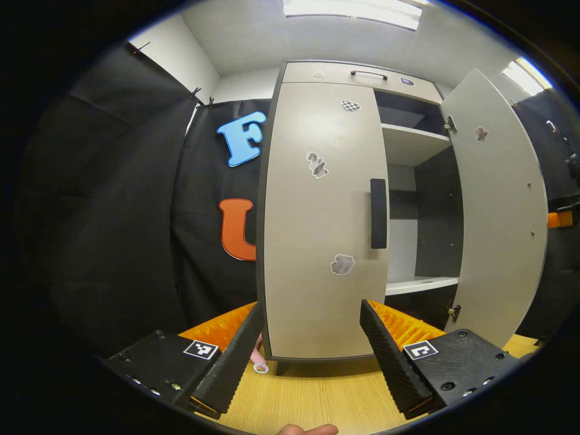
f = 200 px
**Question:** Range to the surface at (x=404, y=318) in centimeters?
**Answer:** 9.3 cm.

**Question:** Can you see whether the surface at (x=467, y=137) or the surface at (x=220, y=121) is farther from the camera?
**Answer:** The surface at (x=220, y=121).

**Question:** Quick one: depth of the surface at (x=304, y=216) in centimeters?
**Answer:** 33.9 cm.

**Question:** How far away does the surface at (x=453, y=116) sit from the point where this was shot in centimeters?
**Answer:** 28.1 cm.

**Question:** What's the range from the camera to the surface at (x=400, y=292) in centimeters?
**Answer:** 33.9 cm.

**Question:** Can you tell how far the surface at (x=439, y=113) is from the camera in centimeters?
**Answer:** 33.4 cm.

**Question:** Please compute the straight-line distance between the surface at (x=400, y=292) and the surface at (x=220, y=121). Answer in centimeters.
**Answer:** 102.3 cm.

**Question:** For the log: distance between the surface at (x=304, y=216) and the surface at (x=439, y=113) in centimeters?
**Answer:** 49.5 cm.

